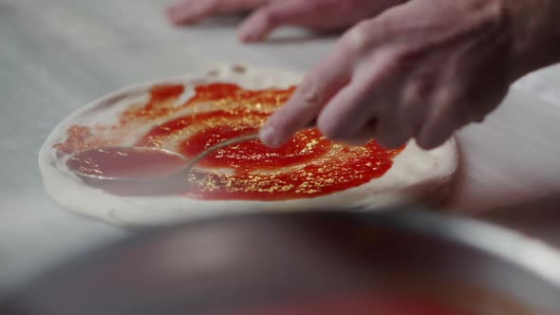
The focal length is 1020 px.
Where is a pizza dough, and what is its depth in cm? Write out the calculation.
Position in the image: (170, 210)
Endpoints: (39, 158), (455, 170)
Apparent span = sqrt((455 - 39)**2 + (170 - 158)**2) = 416 px
Physical span ~ 27.9 cm
Depth = focal length * physical span / apparent span = 1020 * 27.9 / 416 = 68.4 cm
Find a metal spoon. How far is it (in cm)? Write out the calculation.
Position in the image: (160, 151)
Endpoints: (75, 174), (314, 124)
Apparent span = sqrt((314 - 75)**2 + (174 - 124)**2) = 244 px
Physical span ~ 16.5 cm
Depth = focal length * physical span / apparent span = 1020 * 16.5 / 244 = 69.0 cm
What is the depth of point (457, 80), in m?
0.617
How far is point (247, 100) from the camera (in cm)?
80.9
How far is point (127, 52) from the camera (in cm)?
92.4
